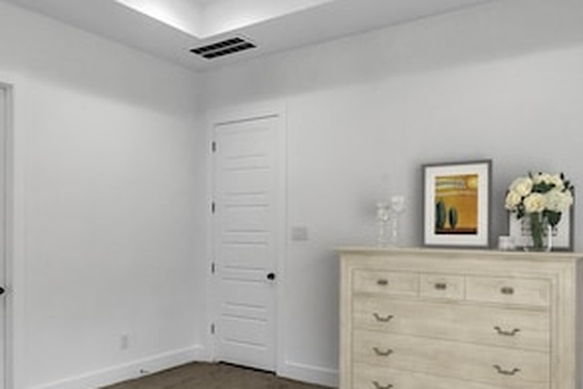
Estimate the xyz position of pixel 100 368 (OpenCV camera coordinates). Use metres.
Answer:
(-1.52, 1.38, 3.93)

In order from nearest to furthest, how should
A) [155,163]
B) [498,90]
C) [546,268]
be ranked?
[546,268]
[498,90]
[155,163]

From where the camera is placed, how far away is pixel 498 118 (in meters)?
3.53

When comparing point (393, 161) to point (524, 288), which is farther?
point (393, 161)

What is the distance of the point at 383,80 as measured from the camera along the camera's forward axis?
403cm

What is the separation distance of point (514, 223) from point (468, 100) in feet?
3.00

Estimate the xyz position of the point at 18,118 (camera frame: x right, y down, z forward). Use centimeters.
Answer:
(-189, -52, 353)

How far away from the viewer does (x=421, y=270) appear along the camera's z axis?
10.6ft

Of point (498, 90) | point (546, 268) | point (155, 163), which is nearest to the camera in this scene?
point (546, 268)

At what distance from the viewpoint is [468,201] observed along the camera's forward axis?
138 inches

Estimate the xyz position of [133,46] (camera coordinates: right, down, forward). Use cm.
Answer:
(-133, -122, 438)

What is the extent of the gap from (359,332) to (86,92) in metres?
2.74

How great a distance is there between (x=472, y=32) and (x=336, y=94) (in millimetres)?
1094

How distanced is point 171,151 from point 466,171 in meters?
2.58

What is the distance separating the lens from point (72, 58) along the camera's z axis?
393cm

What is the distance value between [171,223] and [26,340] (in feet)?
5.31

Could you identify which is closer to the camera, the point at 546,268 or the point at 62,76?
the point at 546,268

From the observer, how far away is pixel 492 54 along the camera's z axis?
359 centimetres

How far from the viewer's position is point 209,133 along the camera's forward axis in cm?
495

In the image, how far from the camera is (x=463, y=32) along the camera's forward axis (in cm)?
370

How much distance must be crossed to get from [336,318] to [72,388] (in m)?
2.08

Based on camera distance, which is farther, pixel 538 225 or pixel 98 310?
pixel 98 310

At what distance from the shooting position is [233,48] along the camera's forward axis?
4.44 m
